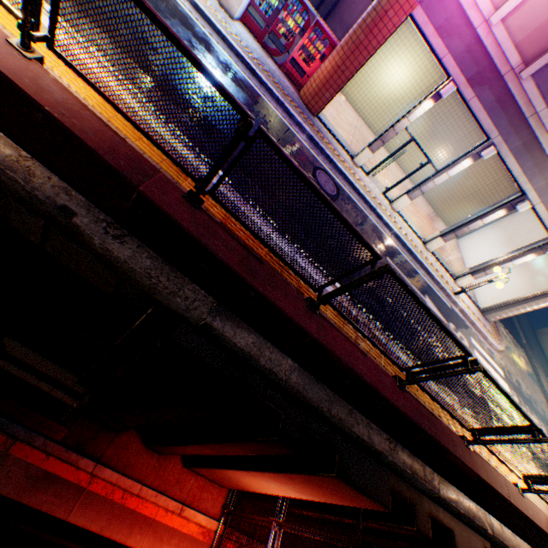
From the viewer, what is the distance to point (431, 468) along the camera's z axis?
5.74 metres

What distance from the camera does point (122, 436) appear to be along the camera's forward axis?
7766 mm

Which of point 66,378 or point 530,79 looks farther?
point 530,79

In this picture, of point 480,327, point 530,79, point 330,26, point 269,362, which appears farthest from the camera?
point 480,327

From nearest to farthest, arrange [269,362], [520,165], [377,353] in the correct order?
[269,362], [377,353], [520,165]

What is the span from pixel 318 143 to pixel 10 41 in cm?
930

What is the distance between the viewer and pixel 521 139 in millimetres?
10062

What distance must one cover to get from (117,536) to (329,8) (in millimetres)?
20972

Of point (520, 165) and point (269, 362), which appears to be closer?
point (269, 362)

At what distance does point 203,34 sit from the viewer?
8.68m

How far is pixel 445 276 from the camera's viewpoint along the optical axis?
14.1 meters

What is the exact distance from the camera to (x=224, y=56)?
901cm

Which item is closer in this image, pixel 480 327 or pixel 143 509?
pixel 143 509

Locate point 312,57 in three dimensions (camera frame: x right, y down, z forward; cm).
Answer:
(161, -894, 1133)

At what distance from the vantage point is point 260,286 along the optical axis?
3.71m

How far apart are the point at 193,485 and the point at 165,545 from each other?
4.51 ft

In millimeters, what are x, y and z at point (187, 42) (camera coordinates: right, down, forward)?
(-2473, -6591, 7797)

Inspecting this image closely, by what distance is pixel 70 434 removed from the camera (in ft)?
23.3

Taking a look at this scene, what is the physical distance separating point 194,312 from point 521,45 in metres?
12.6

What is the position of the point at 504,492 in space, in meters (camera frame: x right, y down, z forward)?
(4.81, 4.56, 5.71)

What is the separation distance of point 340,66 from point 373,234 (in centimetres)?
635

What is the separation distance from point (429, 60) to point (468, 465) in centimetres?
1858

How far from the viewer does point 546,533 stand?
622 cm
